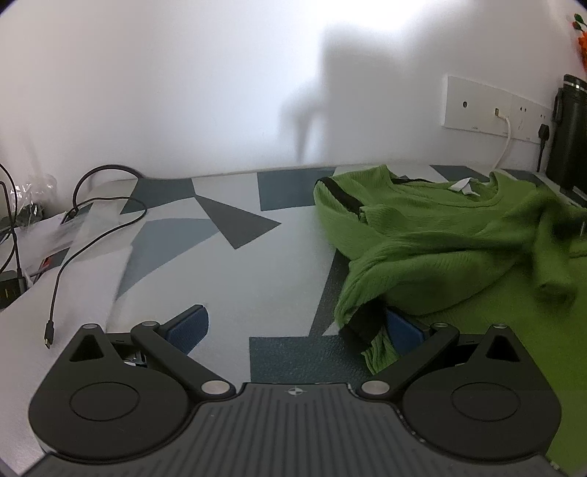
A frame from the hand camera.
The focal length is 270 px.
the surface at (128, 252) distance from viewpoint	23.5 centimeters.
the surface at (168, 303) depth value	18.1 centimeters.
distance camera to the surface at (173, 329)	10.3 centimeters.
the surface at (263, 183) camera depth	34.0 centimeters.
